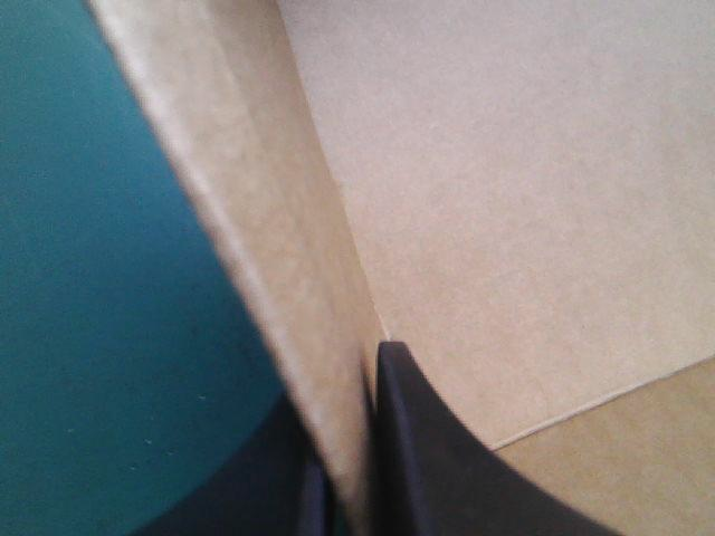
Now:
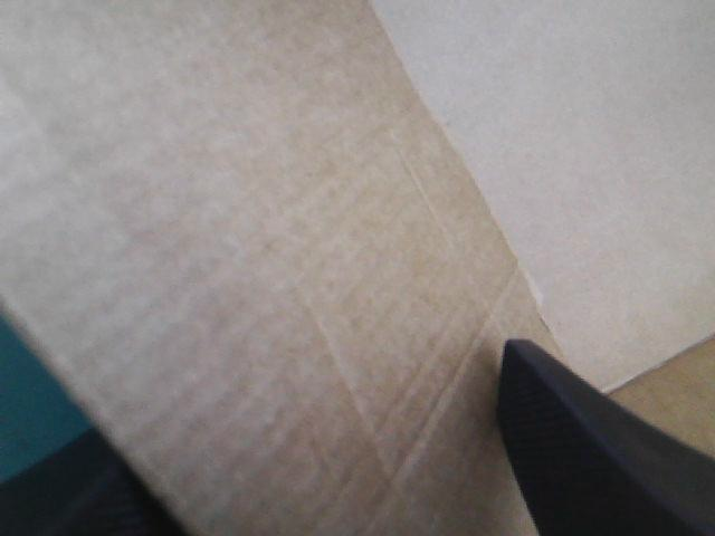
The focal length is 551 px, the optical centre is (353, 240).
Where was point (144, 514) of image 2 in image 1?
on the gripper
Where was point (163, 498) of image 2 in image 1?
on the gripper
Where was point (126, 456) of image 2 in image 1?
on the gripper
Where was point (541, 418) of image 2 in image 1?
on the gripper
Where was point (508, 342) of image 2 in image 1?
on the gripper
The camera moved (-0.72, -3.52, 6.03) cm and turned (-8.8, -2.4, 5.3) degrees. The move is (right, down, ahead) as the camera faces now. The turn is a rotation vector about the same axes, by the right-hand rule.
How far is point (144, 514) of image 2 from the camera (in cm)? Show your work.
In image 1: it moves with the camera, so can't triangulate
Depth ≈ 8.1 cm
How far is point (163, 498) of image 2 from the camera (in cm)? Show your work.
In image 1: it moves with the camera, so can't triangulate
Depth ≈ 6.4 cm
